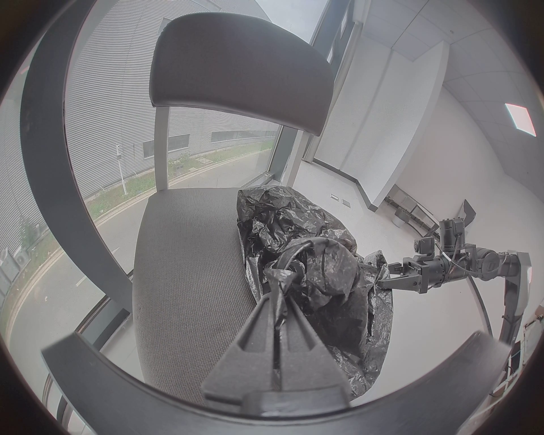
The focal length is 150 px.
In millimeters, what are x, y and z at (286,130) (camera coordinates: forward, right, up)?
(1235, 132, 817)

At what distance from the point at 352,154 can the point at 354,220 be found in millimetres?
1802

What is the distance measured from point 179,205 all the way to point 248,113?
22.1 cm

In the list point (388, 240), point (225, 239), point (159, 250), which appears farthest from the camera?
point (388, 240)

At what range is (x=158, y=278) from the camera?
0.455 ft

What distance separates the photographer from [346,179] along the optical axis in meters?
2.718

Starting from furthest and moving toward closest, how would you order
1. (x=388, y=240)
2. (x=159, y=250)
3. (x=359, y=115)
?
(x=359, y=115), (x=388, y=240), (x=159, y=250)

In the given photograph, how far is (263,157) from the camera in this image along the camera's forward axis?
1231 millimetres

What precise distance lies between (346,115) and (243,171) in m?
2.481

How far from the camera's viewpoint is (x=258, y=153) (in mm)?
1095

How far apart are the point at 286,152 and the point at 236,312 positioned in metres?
1.441

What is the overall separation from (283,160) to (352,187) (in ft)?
5.520

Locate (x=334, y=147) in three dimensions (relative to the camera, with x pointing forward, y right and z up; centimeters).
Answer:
(257.7, 121.8, 138.1)

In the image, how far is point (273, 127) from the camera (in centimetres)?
109.5

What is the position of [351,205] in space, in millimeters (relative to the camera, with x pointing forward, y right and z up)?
(1741, 1019, 166)

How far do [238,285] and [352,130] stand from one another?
122.76 inches

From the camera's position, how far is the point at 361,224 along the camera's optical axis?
1.423 meters

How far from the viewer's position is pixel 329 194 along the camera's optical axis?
1770 millimetres

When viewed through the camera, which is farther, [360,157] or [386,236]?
[360,157]

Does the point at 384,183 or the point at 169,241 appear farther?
the point at 384,183

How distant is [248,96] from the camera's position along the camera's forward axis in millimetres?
223

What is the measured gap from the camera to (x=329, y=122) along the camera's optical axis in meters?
2.340

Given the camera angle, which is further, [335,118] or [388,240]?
[335,118]
